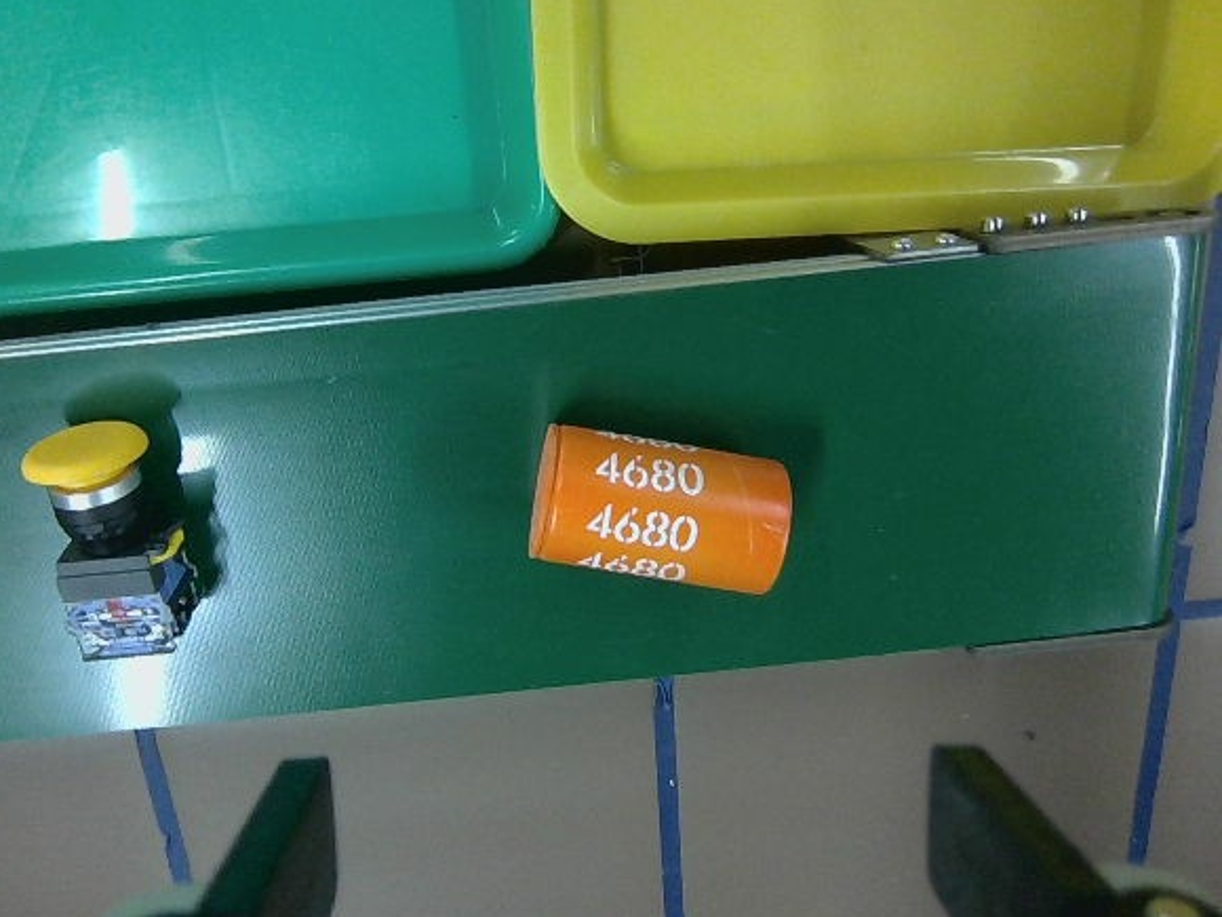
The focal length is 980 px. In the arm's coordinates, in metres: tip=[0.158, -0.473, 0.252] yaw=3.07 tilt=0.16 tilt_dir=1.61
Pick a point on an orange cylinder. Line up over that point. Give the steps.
Orange cylinder: at (624, 504)
Going straight down, the gripper lands at: (579, 465)
Gap right in the picture ≈ 0.014 m
Gap up in the picture ≈ -0.013 m
Picture right, in the arm's axes = (cos(yaw), sin(yaw)) = (cos(3.07), sin(3.07)) = (-0.997, 0.072)
Picture up, in the arm's axes = (-sin(yaw), cos(yaw)) = (-0.072, -0.997)
Move = gap right * picture right + gap up * picture up = 0.014 * (-0.997, 0.072) + (-0.013) * (-0.072, -0.997) = (-0.013, 0.014) m
Goal = tip + move = (0.158, -0.473) + (-0.013, 0.014) = (0.145, -0.459) m
Distance to move = sqrt((-0.013)^2 + 0.014^2) = 0.019 m
Lined up to begin with (within 0.02 m)? 0.019 < 0.02, so yes
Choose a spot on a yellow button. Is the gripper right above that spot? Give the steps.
Yellow button: at (87, 456)
Going straight down, the gripper lands at: (579, 465)
Gap right in the picture ≈ -0.159 m
Gap up in the picture ≈ 0.006 m
Picture right, in the arm's axes = (cos(yaw), sin(yaw)) = (cos(3.07), sin(3.07)) = (-0.997, 0.072)
Picture up, in the arm's axes = (-sin(yaw), cos(yaw)) = (-0.072, -0.997)
Move = gap right * picture right + gap up * picture up = -0.159 * (-0.997, 0.072) + 0.006 * (-0.072, -0.997) = (0.158, -0.017) m
Goal = tip + move = (0.158, -0.473) + (0.158, -0.017) = (0.316, -0.490) m
Distance to move = sqrt(0.158^2 + (-0.017)^2) = 0.159 m
Lined up (within 0.02 m)? 0.159 >= 0.02, so no
